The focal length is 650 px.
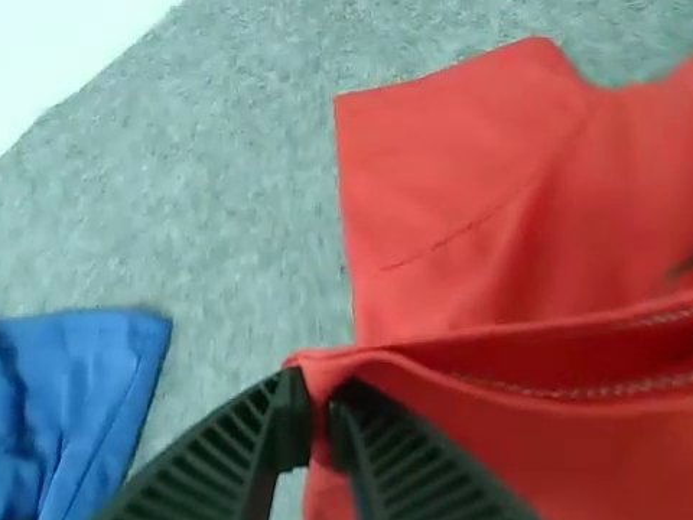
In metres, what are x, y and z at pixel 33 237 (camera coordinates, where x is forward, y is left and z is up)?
(0.385, 0.183, 0.013)

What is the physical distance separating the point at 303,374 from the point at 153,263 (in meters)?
0.235

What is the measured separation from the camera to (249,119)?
35.2 cm

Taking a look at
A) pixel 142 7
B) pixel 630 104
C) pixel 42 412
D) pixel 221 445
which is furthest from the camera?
pixel 142 7

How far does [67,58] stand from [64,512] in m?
0.266

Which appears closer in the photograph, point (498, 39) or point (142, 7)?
point (498, 39)

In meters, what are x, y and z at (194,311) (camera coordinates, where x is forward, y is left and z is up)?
(0.323, 0.075, -0.025)

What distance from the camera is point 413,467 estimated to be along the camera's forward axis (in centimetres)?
10.0

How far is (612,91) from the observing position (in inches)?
10.60

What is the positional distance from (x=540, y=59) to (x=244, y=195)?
155 mm

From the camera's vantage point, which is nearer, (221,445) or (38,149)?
(221,445)

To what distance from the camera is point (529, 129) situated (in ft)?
0.914

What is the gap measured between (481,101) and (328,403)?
0.206m

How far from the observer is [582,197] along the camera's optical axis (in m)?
0.258

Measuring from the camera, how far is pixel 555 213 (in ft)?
0.853

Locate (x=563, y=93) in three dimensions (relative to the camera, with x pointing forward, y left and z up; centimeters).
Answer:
(27.8, -9.2, 7.1)

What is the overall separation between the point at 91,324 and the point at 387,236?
6.40 inches

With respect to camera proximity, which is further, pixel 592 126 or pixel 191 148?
pixel 191 148

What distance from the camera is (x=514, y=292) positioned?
0.251m

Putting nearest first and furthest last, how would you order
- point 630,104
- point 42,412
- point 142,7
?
point 630,104
point 42,412
point 142,7

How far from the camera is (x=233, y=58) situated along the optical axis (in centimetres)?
37.2

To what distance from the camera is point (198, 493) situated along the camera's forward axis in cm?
9.3

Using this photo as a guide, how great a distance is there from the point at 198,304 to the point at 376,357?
0.210 m
